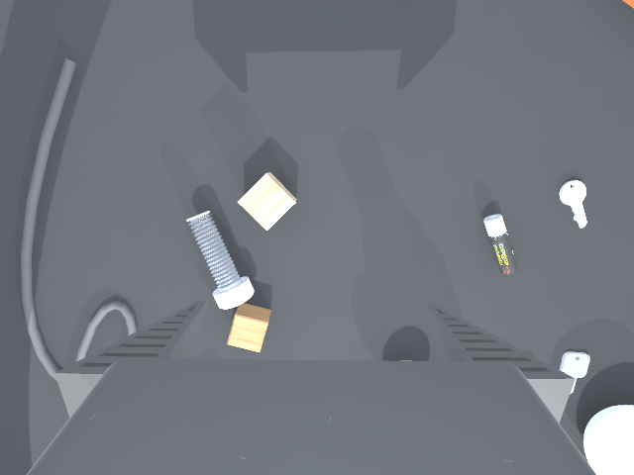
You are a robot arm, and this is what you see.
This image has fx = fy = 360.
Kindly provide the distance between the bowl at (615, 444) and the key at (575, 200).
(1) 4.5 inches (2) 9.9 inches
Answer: (2)
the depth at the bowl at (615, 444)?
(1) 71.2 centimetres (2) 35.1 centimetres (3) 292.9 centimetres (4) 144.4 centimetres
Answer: (2)
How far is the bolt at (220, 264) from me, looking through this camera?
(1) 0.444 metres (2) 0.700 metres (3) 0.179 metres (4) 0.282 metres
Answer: (4)
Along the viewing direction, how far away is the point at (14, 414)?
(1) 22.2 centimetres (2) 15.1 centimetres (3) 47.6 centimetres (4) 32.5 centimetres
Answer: (4)
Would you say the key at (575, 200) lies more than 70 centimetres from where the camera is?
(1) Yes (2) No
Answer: (2)
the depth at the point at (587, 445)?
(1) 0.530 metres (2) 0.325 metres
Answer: (2)
